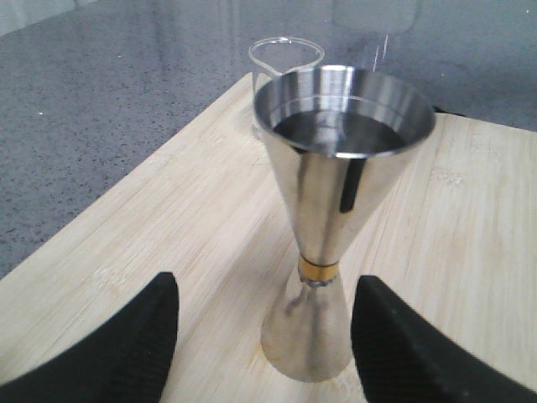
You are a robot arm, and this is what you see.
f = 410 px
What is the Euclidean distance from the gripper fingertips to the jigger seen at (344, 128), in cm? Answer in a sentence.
Measured at the fingertips, my distance to the jigger seen at (344, 128) is 5.7 cm.
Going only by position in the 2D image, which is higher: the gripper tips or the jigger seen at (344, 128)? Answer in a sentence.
In the 2D image, the jigger seen at (344, 128) appears higher than the gripper tips.
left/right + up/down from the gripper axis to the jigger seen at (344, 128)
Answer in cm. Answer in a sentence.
To line the gripper up with the jigger seen at (344, 128) in its own frame, it should move 2.4 cm right and 4.3 cm up.
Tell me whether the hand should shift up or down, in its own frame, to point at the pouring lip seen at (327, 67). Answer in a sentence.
In the tool frame, pointing straight at the pouring lip seen at (327, 67) requires the gripper to move up.
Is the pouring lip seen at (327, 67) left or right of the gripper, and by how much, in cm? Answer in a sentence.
The left/right displacement of the pouring lip seen at (327, 67) relative to the tool tip is 2.0 cm right.
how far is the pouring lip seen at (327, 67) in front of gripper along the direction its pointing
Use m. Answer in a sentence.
Only counting the approach direction, the pouring lip seen at (327, 67) is forward of the fingertip plane by 0.038 m.
